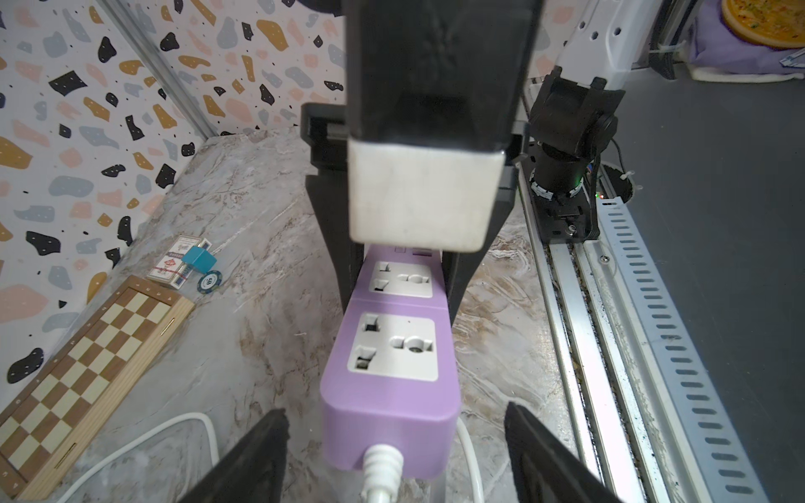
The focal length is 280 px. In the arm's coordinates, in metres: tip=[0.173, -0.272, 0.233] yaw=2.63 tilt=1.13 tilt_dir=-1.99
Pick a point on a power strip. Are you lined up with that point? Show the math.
Power strip: at (388, 409)
Going straight down, the gripper lands at: (398, 421)
Offset right in the picture ≈ 0.002 m
Offset up in the picture ≈ -0.002 m
Picture right, in the arm's axes = (cos(yaw), sin(yaw)) = (cos(2.63), sin(2.63)) = (-0.872, 0.490)
Picture up, in the arm's axes = (-sin(yaw), cos(yaw)) = (-0.490, -0.872)
Move = offset right × picture right + offset up × picture up = 0.002 × (-0.872, 0.490) + (-0.002) × (-0.490, -0.872) = (-0.001, 0.003) m
Target = tip + move = (0.173, -0.272) + (-0.001, 0.003) = (0.172, -0.269) m
Length of the move = √((-0.001)² + 0.003²) = 0.003 m
Lined up (within 0.02 m)? 0.003 < 0.02, so yes
